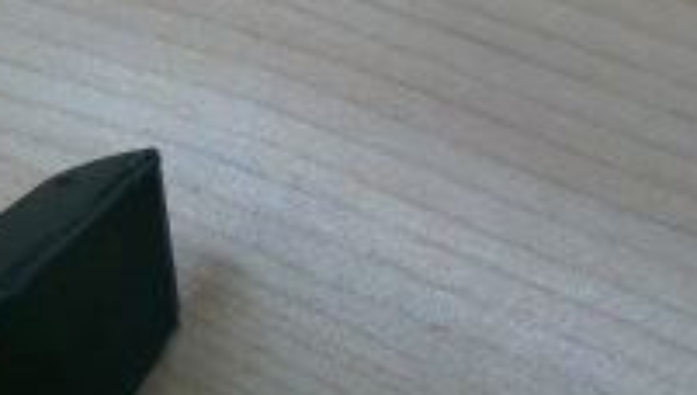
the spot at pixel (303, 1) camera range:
12.0 cm
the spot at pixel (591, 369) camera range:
9.6 cm
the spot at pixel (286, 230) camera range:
10.7 cm
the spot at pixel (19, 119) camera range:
11.9 cm
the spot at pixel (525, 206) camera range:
10.4 cm
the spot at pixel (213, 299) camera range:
10.6 cm
